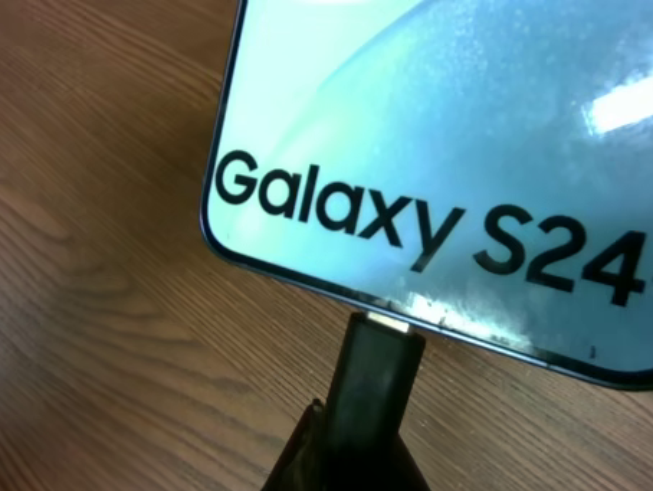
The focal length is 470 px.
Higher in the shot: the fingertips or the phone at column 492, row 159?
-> the phone at column 492, row 159
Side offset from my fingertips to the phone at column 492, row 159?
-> right by 18 mm
